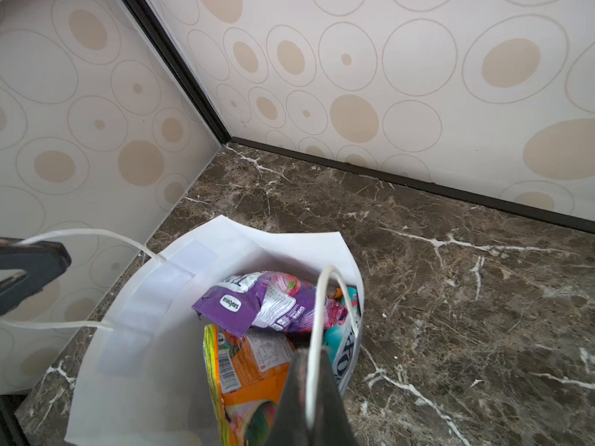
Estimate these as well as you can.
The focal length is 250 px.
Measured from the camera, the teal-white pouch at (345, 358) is 8.8 inches away.
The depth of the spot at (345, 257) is 7.7 inches.
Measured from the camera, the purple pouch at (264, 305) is 9.0 inches away.
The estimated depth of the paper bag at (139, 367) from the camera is 9.4 inches.
